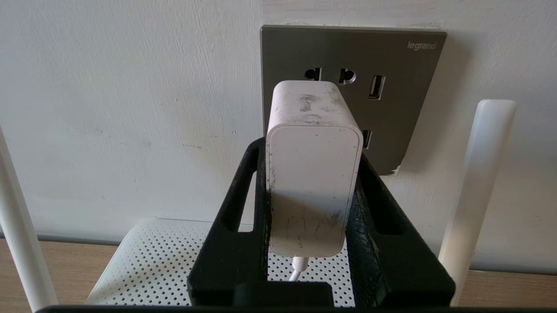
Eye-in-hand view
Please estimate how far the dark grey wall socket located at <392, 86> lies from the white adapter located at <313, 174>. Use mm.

92 mm

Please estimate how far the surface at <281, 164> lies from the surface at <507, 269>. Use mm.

288 mm

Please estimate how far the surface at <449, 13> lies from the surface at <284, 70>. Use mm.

90 mm

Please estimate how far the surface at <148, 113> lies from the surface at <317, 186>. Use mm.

143 mm

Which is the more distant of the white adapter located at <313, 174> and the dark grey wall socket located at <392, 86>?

The dark grey wall socket

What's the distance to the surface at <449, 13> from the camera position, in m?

0.145 m

